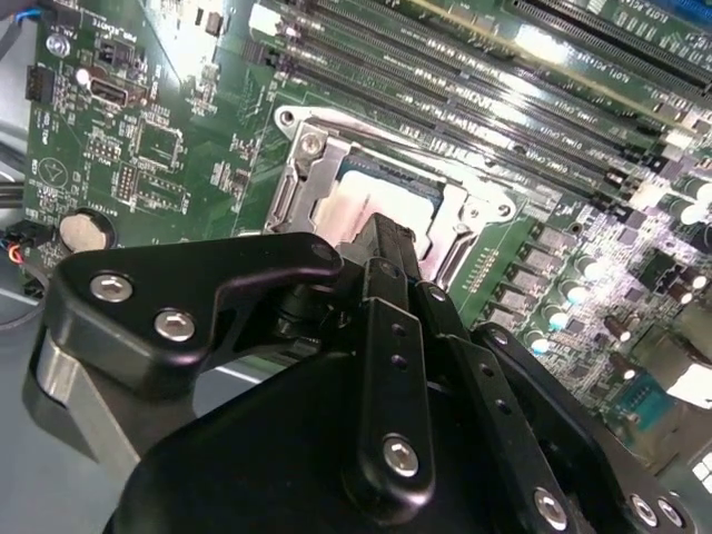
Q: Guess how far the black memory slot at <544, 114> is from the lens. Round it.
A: The camera is 7 inches from the black memory slot at <544, 114>.
